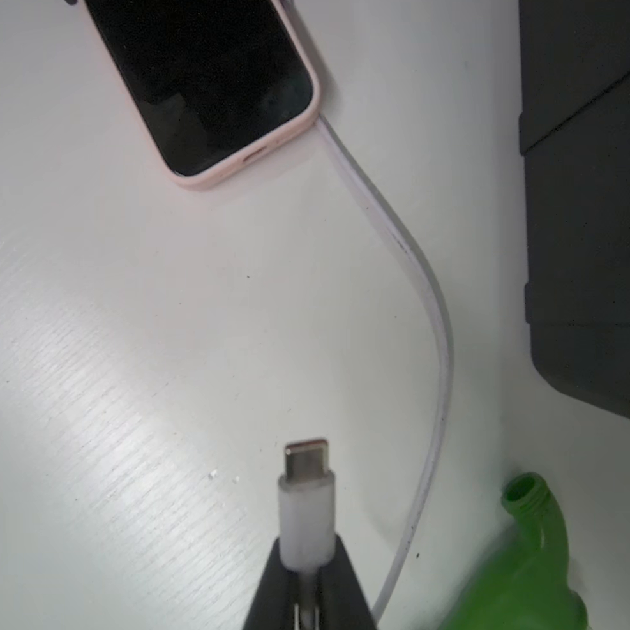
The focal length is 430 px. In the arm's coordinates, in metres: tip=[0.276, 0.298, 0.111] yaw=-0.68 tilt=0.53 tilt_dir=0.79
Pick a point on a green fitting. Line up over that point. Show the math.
Green fitting: at (519, 601)
Where the gripper would land: (293, 455)
Offset right in the picture ≈ 0.089 m
Offset up in the picture ≈ -0.050 m
Picture right, in the arm's axes = (cos(yaw), sin(yaw)) = (cos(-0.68), sin(-0.68)) = (0.778, -0.629)
Picture up, in the arm's axes = (-sin(yaw), cos(yaw)) = (0.629, 0.778)
Move = offset right × picture right + offset up × picture up = 0.089 × (0.778, -0.629) + (-0.050) × (0.629, 0.778) = (0.038, -0.095) m
Goal = tip + move = (0.276, 0.298) + (0.038, -0.095) = (0.314, 0.203) m
Distance to move = √(0.038² + (-0.095)²) = 0.102 m
Lined up already (within 0.02 m)? 0.102 ≥ 0.02, so no
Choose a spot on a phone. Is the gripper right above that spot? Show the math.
Phone: at (187, 13)
Where the gripper would land: (293, 455)
Offset right in the picture ≈ -0.047 m
Offset up in the picture ≈ 0.176 m
Picture right, in the arm's axes = (cos(yaw), sin(yaw)) = (cos(-0.68), sin(-0.68)) = (0.778, -0.629)
Picture up, in the arm's axes = (-sin(yaw), cos(yaw)) = (0.629, 0.778)
Move = offset right × picture right + offset up × picture up = -0.047 × (0.778, -0.629) + 0.176 × (0.629, 0.778) = (0.074, 0.166) m
Goal = tip + move = (0.276, 0.298) + (0.074, 0.166) = (0.350, 0.464) m
Distance to move = √(0.074² + 0.166²) = 0.182 m
Lined up (within 0.02 m)? 0.182 ≥ 0.02, so no
